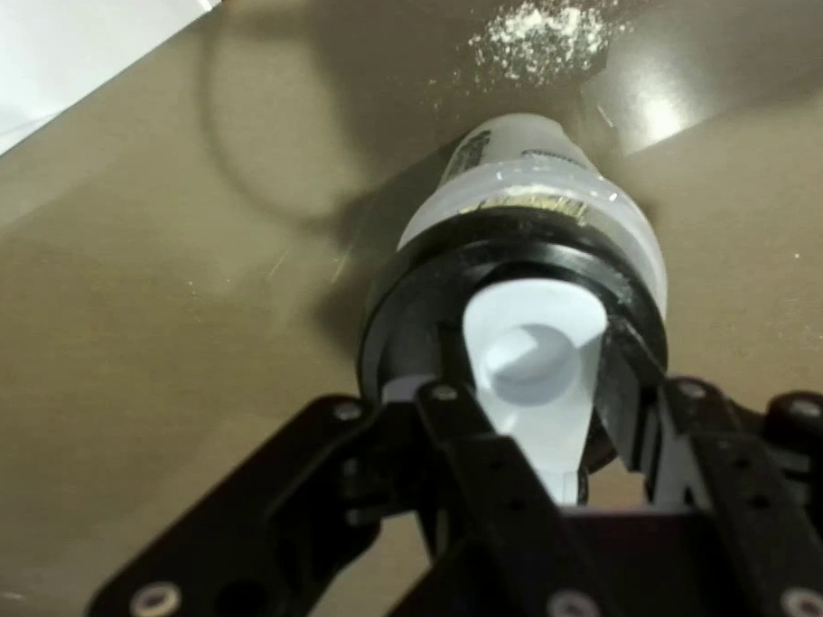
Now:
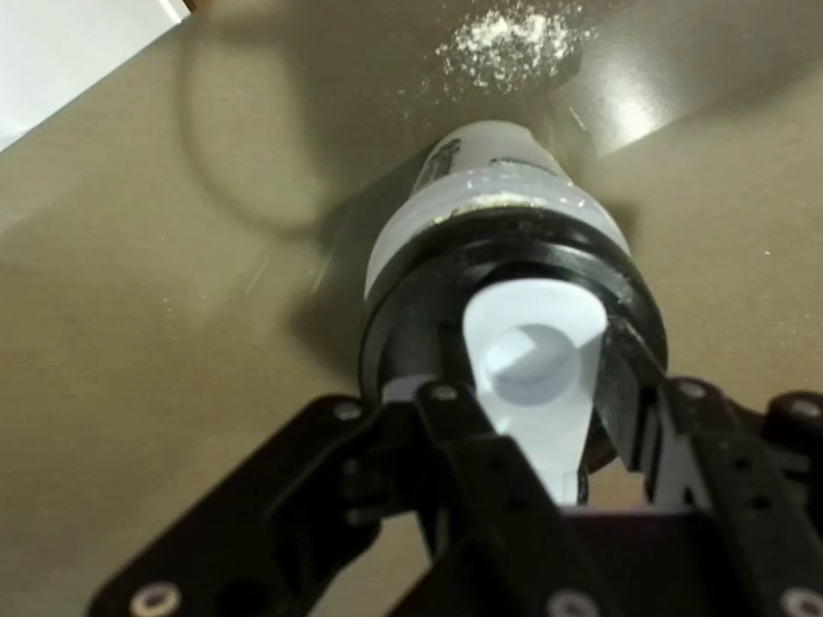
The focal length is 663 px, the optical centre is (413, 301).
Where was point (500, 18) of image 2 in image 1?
[534, 10]
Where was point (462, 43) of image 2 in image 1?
[495, 35]
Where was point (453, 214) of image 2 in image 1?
[480, 206]
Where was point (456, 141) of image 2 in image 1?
[486, 133]
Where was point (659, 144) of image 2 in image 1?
[689, 141]
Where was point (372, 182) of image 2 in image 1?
[398, 173]
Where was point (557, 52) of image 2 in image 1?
[591, 46]
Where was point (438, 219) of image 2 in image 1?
[465, 210]
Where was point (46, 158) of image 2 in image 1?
[77, 139]
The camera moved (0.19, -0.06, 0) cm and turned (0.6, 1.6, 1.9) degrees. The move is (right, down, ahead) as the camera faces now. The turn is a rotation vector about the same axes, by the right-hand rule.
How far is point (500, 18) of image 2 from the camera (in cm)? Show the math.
Same point in image 1: (534, 10)
Lens distortion: small
With the camera's turn undone = (534, 10) rotated by (-0.6, -1.6, -1.9) degrees = (505, 16)
Disparity in x = 505 − 500 = 5 px, too small to triangulate
Depth by eye ≈ 29.6 cm
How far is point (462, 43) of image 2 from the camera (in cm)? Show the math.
Same point in image 1: (495, 35)
Lens distortion: small
With the camera's turn undone = (495, 35) rotated by (-0.6, -1.6, -1.9) degrees = (467, 42)
Disparity in x = 467 − 462 = 5 px, too small to triangulate
Depth by eye ≈ 30.2 cm
